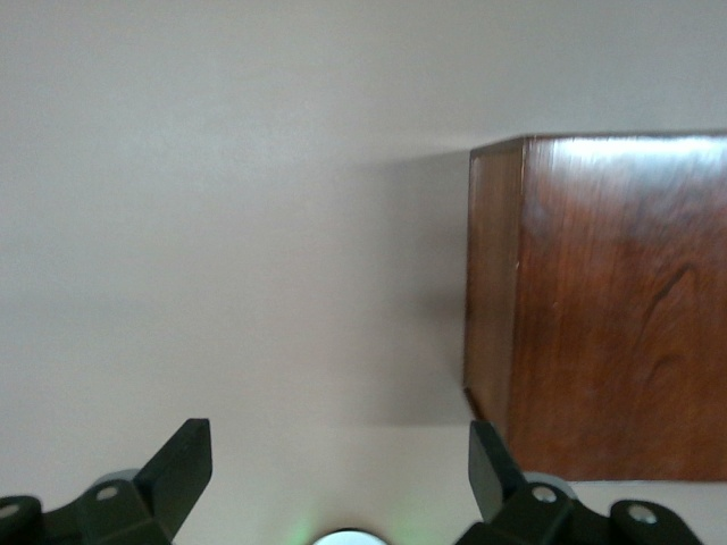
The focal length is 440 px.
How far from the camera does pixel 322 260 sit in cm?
61.4

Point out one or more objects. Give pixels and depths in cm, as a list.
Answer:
- box (613, 308): 40.6 cm

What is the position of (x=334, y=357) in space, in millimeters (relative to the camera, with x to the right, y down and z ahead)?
(-48, 116, 644)

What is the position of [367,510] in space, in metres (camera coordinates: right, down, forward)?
(0.001, 0.373, 0.700)

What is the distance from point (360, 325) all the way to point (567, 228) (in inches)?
12.84

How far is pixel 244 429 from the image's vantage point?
0.671m

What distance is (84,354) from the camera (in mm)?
648

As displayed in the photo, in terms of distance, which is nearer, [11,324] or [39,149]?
[39,149]

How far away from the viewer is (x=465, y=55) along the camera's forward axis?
556 mm

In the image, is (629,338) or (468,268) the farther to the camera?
(468,268)

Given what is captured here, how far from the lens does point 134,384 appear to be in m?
0.657

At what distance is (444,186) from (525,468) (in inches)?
13.86

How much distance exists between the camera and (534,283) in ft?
1.321

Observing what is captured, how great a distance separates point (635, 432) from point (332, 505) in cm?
46.8

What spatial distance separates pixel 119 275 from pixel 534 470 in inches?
23.04

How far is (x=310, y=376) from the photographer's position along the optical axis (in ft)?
2.136

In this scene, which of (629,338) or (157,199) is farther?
(157,199)

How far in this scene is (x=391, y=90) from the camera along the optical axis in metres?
0.565
